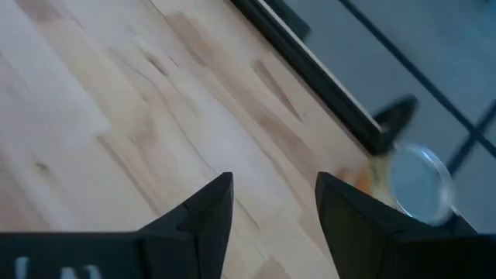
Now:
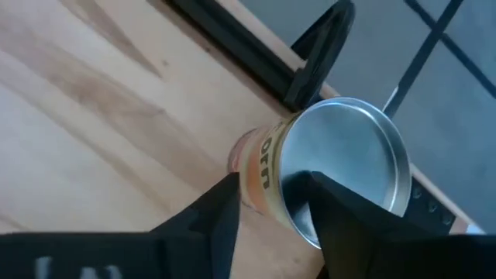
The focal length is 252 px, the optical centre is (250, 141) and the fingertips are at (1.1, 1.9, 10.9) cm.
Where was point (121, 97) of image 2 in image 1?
[281, 128]
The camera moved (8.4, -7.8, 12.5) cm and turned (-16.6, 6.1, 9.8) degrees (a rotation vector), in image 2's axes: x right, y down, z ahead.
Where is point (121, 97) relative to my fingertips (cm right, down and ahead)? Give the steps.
Match in image 1: (281, 128)
Lens distortion: small
Corrected for the turn = (281, 128) rotated by (16.6, -6.1, -9.8) degrees = (246, 49)
Shift in x = 246 - 121 = 125 px
Pixels from centre = 246 - 250 = -4 px
Depth = (focal length * move right - pixels from centre * move ahead) / shift = (252 * 8.4 - (-4) * 12.5) / 125 = (2116.8 - (-50)) / 125 = 2166.8 / 125 = 17.3 cm
Right of the camera = (x - centre x) * depth / focal length = (121 - 250) * 17.3 / 252 = -8.9 cm
Down from the camera = (y - centre y) * depth / focal length = (97 - 141) * 17.3 / 252 = -3.0 cm
Offset = (right, down, depth) - fingertips = (-8.9, -3.0, 17.3) - (1.1, 1.9, 10.9) = (-10.0, -4.9, 6.4) cm
Between the fingers? no
